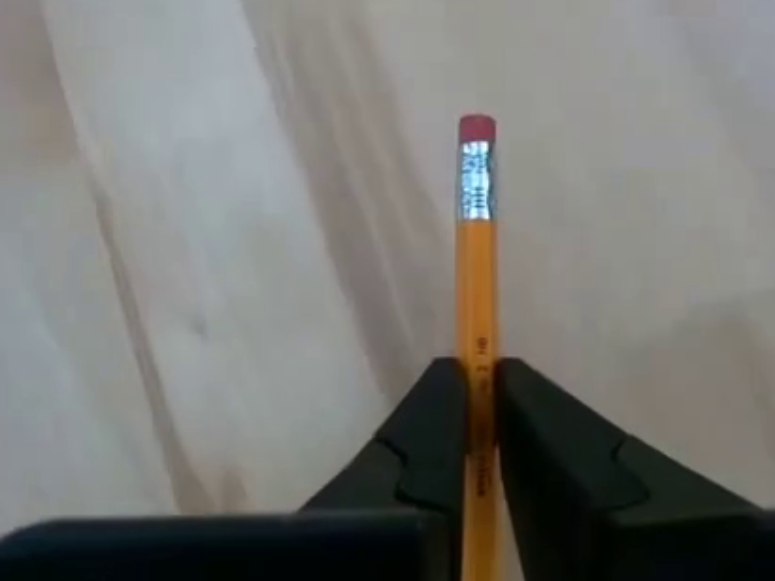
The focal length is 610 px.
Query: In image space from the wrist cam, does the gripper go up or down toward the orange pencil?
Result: Up
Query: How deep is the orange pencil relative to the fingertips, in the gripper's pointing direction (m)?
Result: About 0.020 metres
